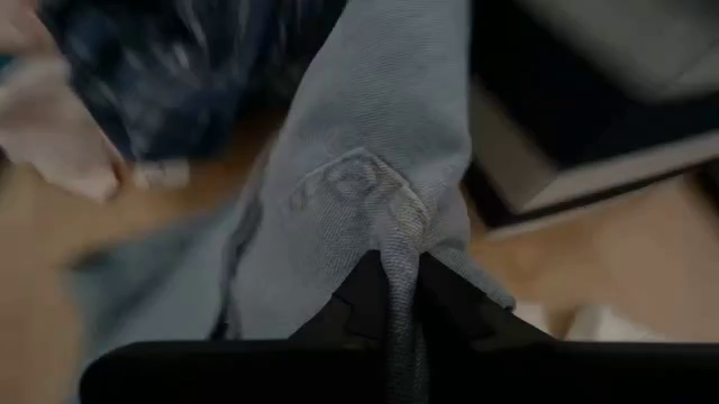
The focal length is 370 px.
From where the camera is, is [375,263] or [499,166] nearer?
[375,263]

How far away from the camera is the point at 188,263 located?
0.294 metres

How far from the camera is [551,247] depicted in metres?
0.328

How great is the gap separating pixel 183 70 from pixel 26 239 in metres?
0.215

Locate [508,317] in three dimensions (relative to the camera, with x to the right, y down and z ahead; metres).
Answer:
(0.026, 0.021, 0.068)

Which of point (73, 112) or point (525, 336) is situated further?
point (73, 112)

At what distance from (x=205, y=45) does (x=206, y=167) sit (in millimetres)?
118

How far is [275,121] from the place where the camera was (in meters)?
0.381

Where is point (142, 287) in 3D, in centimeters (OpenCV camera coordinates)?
(-18.6, 7.0, 30.1)

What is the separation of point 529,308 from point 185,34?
359 mm

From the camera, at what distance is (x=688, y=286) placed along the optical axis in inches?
12.35

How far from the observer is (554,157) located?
18.9cm

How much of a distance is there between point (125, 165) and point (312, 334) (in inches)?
14.98

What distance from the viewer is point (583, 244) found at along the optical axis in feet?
1.081

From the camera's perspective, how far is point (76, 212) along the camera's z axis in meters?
0.336

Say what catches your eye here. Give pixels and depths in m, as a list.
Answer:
- denim shirt (399, 253): 0.089 m

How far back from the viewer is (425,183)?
3.92 inches

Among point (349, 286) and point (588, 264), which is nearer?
point (349, 286)
